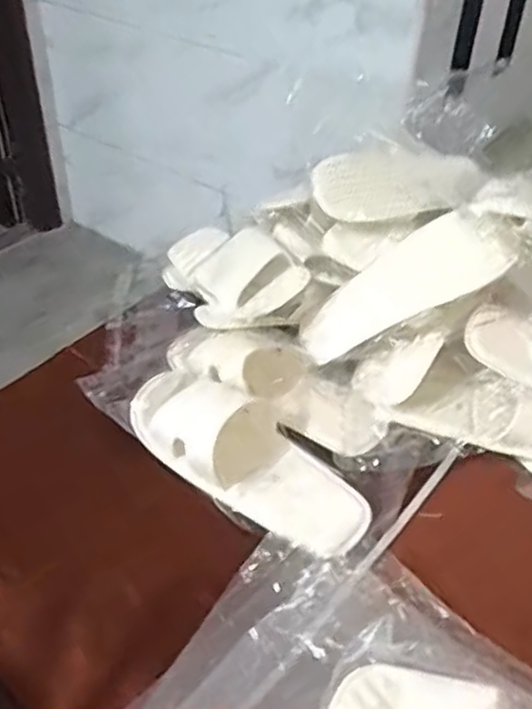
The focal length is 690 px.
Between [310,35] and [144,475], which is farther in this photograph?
[310,35]

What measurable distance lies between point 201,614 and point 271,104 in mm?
1556

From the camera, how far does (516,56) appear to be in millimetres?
1848

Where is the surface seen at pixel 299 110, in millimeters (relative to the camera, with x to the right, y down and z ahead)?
(85, -637, 1807)

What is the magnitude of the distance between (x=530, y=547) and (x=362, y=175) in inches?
19.34

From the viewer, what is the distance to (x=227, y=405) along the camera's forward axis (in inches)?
28.18

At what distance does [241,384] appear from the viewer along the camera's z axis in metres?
0.778

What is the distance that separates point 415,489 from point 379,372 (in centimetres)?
14.5

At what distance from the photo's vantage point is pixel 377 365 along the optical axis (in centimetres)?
80.9

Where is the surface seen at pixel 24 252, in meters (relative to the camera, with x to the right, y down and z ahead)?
(-0.877, -0.370, 2.464)

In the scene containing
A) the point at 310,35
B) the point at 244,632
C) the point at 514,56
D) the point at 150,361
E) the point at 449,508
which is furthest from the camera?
the point at 514,56

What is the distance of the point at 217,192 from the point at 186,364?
1.450 meters

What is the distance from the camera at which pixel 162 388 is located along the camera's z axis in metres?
0.785

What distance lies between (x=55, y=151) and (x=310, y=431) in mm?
1965

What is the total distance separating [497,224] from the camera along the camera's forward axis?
760mm

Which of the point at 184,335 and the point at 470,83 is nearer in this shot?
the point at 184,335

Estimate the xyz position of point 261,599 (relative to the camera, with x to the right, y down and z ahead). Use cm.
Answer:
(-0.4, 21.3, 61.1)

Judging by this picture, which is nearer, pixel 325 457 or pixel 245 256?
pixel 325 457

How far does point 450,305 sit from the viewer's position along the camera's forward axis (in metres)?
0.792

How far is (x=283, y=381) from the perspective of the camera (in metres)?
0.798

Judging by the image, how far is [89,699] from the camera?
585 mm

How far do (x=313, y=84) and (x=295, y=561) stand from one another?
4.607ft

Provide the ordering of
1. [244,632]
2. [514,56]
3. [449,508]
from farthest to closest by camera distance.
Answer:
[514,56] > [449,508] > [244,632]
